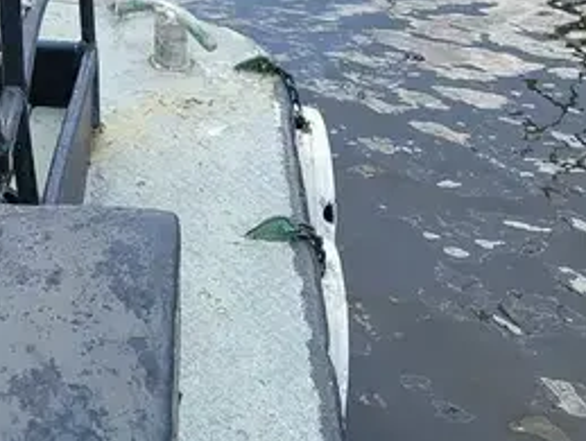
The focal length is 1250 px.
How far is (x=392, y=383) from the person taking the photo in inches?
205

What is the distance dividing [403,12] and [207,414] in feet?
18.9

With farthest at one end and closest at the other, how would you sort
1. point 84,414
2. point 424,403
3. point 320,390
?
point 424,403, point 320,390, point 84,414

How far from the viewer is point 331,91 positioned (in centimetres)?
732

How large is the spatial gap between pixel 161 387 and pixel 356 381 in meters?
4.07

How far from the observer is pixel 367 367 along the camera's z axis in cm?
525

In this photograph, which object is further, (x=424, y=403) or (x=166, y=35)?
(x=424, y=403)

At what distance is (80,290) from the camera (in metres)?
1.25

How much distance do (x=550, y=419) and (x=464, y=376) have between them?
0.38 meters

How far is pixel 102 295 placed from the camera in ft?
4.11

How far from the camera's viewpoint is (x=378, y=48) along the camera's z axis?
7.79 metres

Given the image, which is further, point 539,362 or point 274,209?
point 539,362

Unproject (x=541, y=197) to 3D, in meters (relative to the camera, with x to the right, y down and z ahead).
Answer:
(1.22, -0.12, 6.39)

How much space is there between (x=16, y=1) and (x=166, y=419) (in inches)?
55.9

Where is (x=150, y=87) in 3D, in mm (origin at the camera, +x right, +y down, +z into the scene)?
(-478, -450, 4177)

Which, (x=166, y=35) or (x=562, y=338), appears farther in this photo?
(x=562, y=338)

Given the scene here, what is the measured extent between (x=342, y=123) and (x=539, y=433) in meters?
2.48

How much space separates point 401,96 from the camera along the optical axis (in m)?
7.27

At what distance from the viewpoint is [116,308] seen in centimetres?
124

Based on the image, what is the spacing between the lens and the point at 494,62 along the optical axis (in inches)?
302

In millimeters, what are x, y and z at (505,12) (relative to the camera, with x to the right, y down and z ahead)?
(1366, -1355, 8316)

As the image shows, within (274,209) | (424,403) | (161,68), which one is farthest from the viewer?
(424,403)

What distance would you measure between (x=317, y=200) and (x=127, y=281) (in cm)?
285
